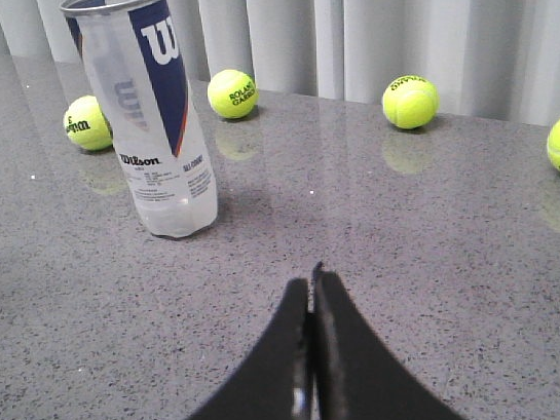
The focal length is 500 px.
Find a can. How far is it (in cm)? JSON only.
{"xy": [119, 23], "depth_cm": 34.3}
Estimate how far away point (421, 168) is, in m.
0.553
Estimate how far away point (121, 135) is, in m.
0.398
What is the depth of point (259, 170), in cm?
57.0
